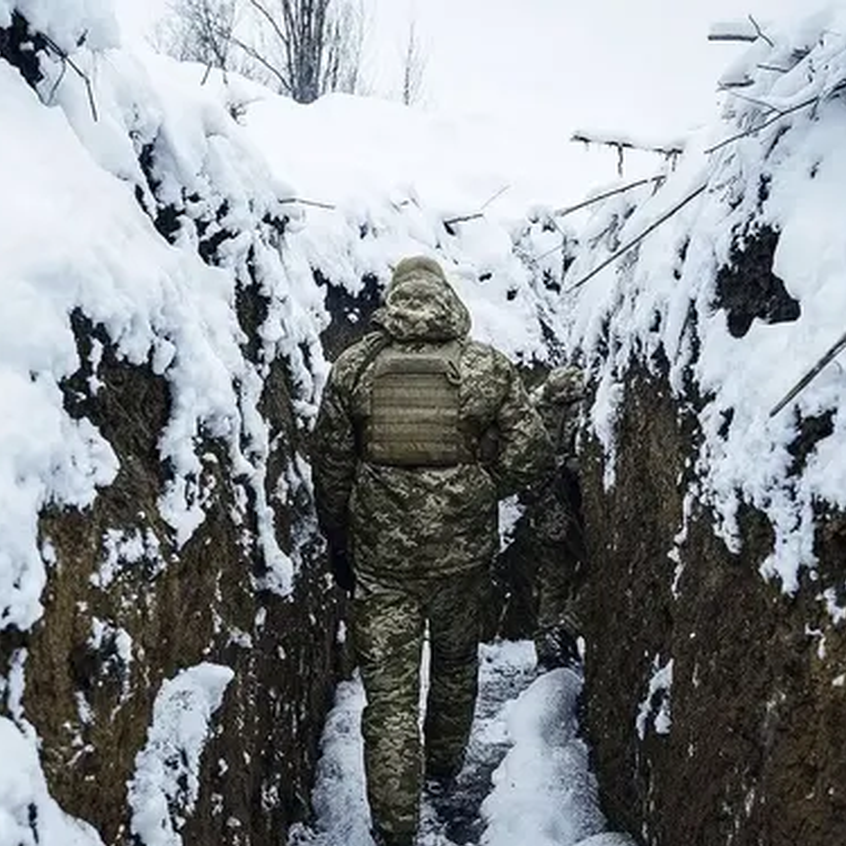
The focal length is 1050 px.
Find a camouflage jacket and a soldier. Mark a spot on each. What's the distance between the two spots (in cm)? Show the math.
Camouflage jacket: pixel (425, 495), depth ≈ 317.1 cm
Soldier: pixel (418, 524), depth ≈ 317.3 cm
Difference in the image plane ≈ 9.1 cm
Depth difference = 317.3 − 317.1 = 0.2 cm
Straight-line distance = √(difference in the image plane² + depth difference²) = √(9.1² + 0.2²) = 9.1 cm
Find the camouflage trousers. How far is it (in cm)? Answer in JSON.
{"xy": [402, 684], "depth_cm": 314.7}
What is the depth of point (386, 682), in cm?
314.3
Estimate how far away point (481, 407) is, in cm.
313.8
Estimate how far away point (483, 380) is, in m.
3.14
